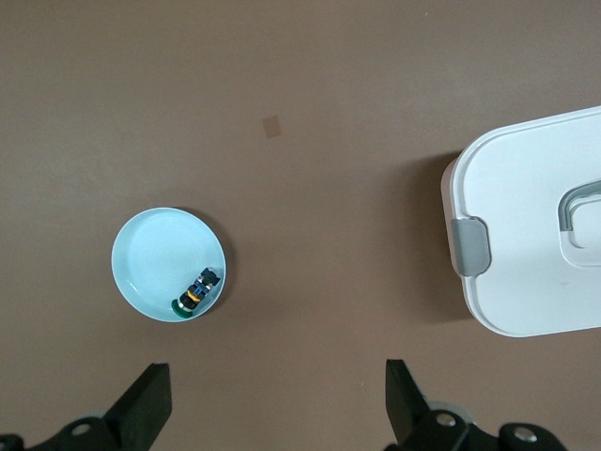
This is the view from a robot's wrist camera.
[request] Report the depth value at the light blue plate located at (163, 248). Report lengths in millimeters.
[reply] 582 millimeters
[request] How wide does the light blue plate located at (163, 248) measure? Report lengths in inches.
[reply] 7.3 inches
